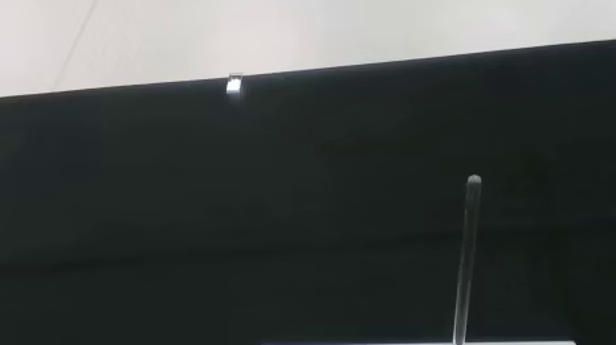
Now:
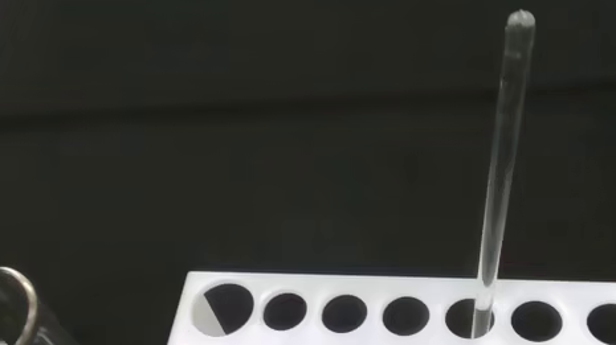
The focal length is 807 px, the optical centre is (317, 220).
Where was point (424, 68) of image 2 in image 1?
[397, 218]
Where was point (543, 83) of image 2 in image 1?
[481, 228]
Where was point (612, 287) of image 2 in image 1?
[535, 344]
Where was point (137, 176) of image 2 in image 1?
[191, 298]
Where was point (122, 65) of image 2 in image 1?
[171, 220]
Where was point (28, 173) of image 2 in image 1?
[106, 299]
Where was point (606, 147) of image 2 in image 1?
[527, 270]
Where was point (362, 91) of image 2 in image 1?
[354, 235]
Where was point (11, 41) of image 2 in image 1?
[80, 204]
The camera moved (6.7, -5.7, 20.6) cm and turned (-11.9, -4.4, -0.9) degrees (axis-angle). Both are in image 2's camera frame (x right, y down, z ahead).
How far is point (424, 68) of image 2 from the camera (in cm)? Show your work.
In image 1: (397, 218)
Lens distortion: small
Without the rotation = (397, 218) rotated by (11.9, 4.4, 0.9) degrees = (464, 49)
Parallax in x = 464 - 424 = 40 px
Pixels from centre = 464 - 317 = 147 px
Depth = (focal length · move right - pixels from centre · move ahead) / parallax = (807 · 6.7 - 147 · 20.6) / 40 = (5406.9 - 3028.2) / 40 = 2378.7 / 40 = 59.5 cm
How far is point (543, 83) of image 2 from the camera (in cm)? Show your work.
In image 1: (481, 228)
Lens distortion: small
Without the rotation = (481, 228) rotated by (11.9, 4.4, 0.9) degrees = (552, 60)
Parallax in y = 60 - 83 = -23 px
Pixels from centre = 60 - 220 = -160 px
Depth = (focal length · move down - pixels from centre · move ahead) / parallax = (807 · (-5.7) - (-160) · 20.6) / (-23) = (-4599.9 - (-3296)) / (-23) = -1303.9 / (-23) = 56.7 cm
